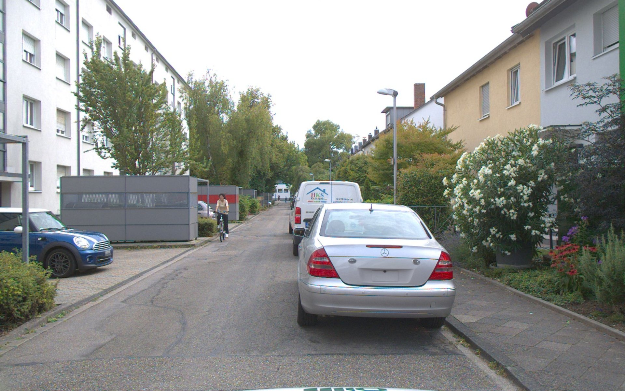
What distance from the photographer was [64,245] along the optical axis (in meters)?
11.2

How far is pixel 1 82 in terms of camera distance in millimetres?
21998

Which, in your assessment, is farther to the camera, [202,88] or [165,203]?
[202,88]

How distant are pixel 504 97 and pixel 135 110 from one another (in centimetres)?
1547

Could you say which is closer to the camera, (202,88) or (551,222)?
(551,222)

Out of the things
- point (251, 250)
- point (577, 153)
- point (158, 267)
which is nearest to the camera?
point (577, 153)

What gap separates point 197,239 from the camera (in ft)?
66.0

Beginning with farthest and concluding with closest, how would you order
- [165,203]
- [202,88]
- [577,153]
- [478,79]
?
1. [202,88]
2. [478,79]
3. [165,203]
4. [577,153]

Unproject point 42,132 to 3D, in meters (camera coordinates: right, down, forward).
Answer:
(-13.24, -2.75, 25.32)

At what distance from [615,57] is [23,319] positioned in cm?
1220

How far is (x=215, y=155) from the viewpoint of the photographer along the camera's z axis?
50064mm

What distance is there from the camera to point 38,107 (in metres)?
25.3

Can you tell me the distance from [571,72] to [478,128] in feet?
18.5

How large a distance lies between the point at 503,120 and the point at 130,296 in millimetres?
13599

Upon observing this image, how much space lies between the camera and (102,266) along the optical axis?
37.9ft

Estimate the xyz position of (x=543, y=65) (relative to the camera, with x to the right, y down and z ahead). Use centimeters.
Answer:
(641, -344, 1492)

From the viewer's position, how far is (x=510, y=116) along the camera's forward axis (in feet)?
56.2

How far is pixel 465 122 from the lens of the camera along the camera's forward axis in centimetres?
2175

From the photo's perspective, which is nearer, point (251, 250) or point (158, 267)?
point (158, 267)

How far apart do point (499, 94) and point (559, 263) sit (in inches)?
468

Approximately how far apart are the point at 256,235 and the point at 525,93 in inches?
457

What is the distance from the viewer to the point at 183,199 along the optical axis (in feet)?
61.7

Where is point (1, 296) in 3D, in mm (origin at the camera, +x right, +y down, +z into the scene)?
(-3610, 1132, 6004)
